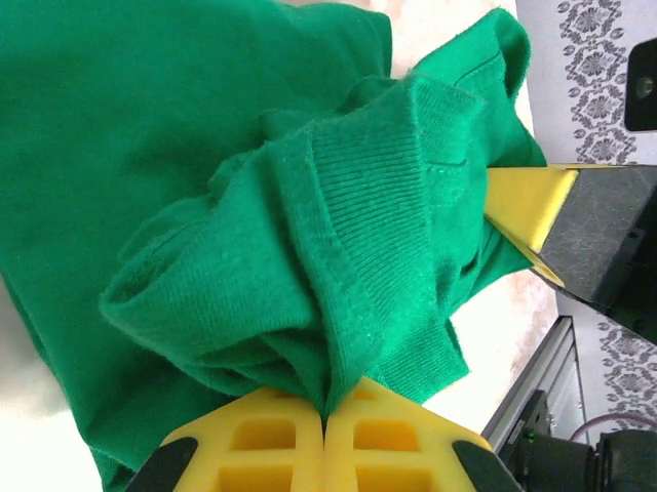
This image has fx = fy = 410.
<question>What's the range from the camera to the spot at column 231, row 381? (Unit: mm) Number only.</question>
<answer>79</answer>
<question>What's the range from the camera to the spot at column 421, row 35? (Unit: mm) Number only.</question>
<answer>331</answer>
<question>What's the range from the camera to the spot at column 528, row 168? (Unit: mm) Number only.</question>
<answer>166</answer>
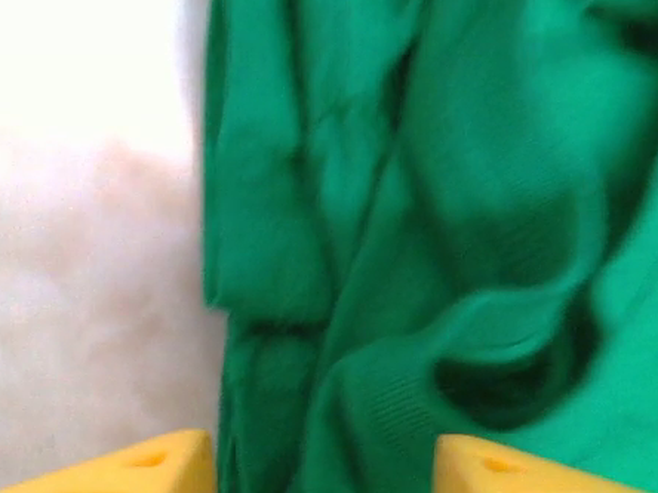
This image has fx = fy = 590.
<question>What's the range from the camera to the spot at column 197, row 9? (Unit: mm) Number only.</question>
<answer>152</answer>
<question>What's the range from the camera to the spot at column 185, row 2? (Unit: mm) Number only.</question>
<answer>152</answer>
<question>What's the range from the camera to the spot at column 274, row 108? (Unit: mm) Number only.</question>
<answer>136</answer>
